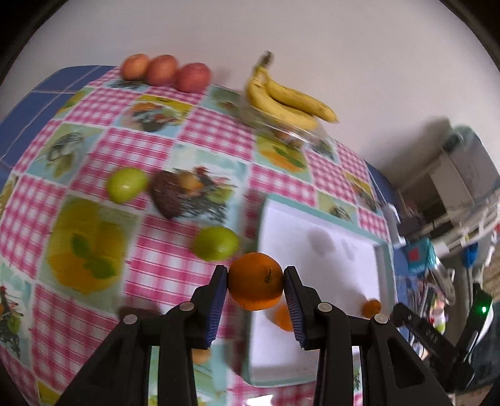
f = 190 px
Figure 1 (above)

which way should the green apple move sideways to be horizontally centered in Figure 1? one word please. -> right
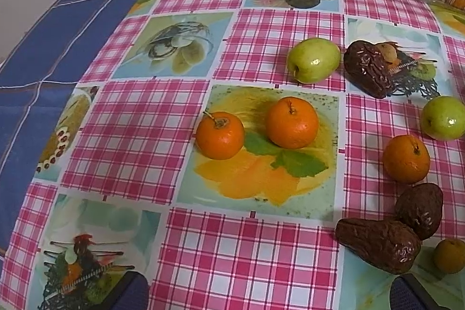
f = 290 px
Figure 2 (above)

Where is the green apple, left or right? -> right
